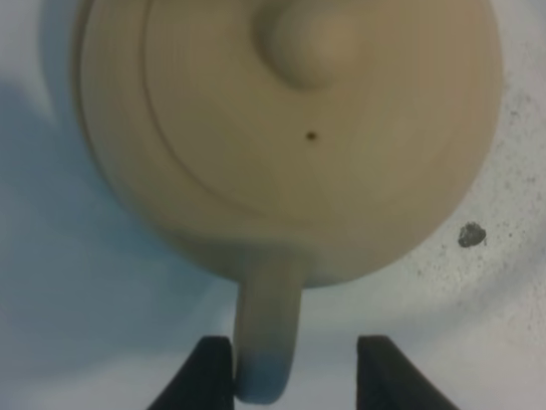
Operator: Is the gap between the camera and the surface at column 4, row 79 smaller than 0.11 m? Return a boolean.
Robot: False
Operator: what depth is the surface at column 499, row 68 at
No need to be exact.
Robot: 0.17 m
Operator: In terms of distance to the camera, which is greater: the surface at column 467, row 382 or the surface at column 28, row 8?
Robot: The surface at column 467, row 382
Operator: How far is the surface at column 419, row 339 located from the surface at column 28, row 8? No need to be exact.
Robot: 0.15 m
